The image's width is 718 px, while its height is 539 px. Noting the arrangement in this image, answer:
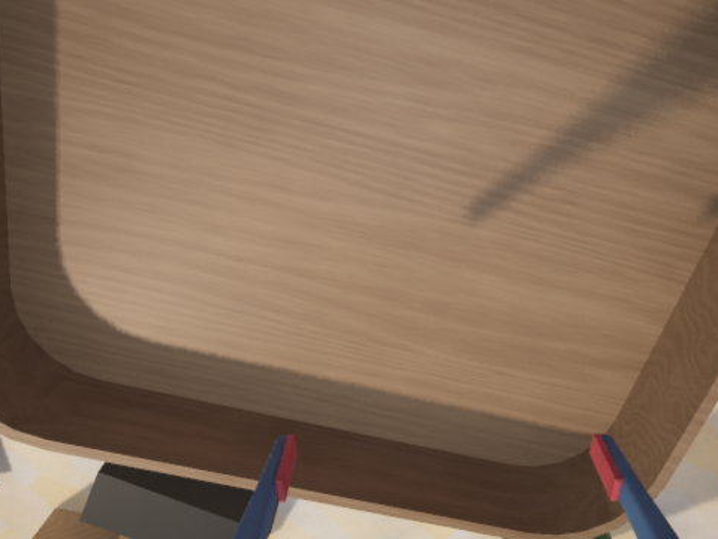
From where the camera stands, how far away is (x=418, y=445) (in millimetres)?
215

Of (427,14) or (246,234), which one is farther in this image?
(246,234)

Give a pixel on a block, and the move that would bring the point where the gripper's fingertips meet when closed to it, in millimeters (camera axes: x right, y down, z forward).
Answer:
[163,505], offset (-102, 54, 92)

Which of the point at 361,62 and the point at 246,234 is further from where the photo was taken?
the point at 246,234

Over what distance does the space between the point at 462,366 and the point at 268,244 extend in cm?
8.9

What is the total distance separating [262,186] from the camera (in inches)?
6.94

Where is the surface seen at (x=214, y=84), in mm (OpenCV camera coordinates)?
(-46, -59, 165)

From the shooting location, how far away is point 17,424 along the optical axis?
18.3cm

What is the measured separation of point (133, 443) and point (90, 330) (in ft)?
0.159

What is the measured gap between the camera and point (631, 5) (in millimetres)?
145

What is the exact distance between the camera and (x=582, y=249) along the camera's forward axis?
0.175 meters

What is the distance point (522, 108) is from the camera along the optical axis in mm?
159

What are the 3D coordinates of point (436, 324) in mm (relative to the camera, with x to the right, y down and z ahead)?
(30, 21, 192)

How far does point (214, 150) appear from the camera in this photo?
173 millimetres

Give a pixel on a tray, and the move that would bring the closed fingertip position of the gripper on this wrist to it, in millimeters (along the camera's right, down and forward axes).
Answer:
(377, 232), offset (-15, -57, 53)

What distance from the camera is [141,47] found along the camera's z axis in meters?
0.162

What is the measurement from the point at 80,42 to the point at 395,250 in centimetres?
11.9

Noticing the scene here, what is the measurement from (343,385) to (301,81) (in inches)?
4.57
